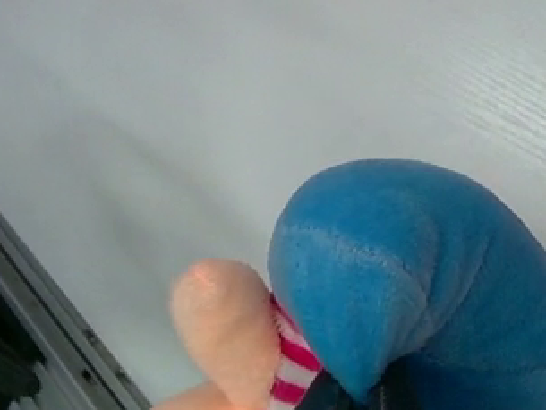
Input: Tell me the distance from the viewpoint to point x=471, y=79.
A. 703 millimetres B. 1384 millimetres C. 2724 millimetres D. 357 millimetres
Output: D. 357 millimetres
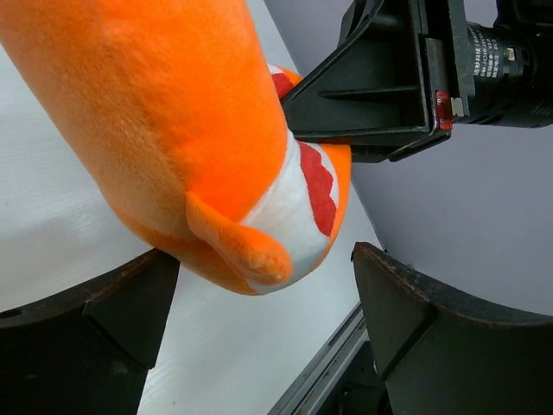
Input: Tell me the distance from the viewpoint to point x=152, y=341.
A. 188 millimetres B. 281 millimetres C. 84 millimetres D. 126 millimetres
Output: D. 126 millimetres
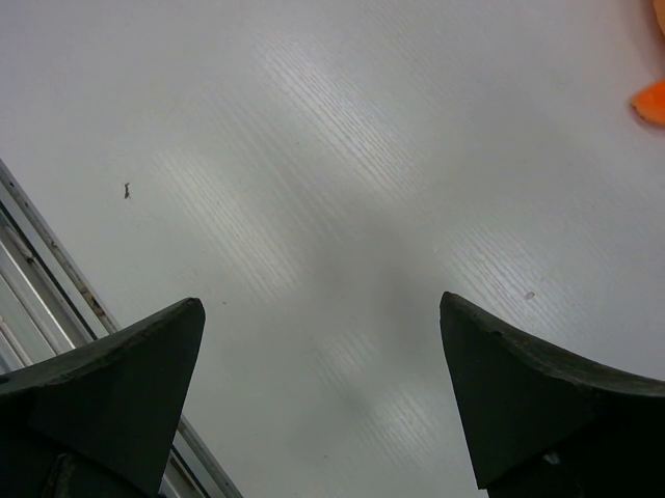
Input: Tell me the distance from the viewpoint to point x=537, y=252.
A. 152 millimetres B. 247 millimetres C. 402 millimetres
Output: B. 247 millimetres
